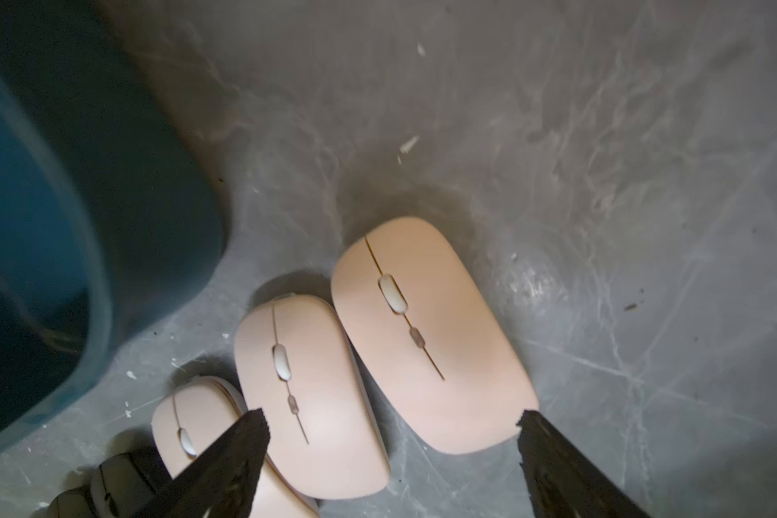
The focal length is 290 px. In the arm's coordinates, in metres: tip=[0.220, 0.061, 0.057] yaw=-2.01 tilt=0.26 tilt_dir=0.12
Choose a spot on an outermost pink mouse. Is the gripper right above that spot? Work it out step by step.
Outermost pink mouse: pixel (429, 335)
Where the gripper would land: (392, 370)
Offset right in the image ≈ 0.014 m
Offset up in the image ≈ 0.017 m
Image right, in the arm's axes = (cos(yaw), sin(yaw)) = (cos(-2.01), sin(-2.01)) = (-0.425, -0.905)
Image up, in the arm's axes = (-sin(yaw), cos(yaw)) = (0.905, -0.425)
Move = offset right · image right + offset up · image up = 0.014 · (-0.425, -0.905) + 0.017 · (0.905, -0.425) = (0.009, -0.020) m
Goal = tip + move = (0.220, 0.061) + (0.009, -0.020) = (0.229, 0.041) m
Length of the move = √(0.009² + (-0.020)²) = 0.022 m
Lined up (within 0.02 m)? 0.022 ≥ 0.02, so no
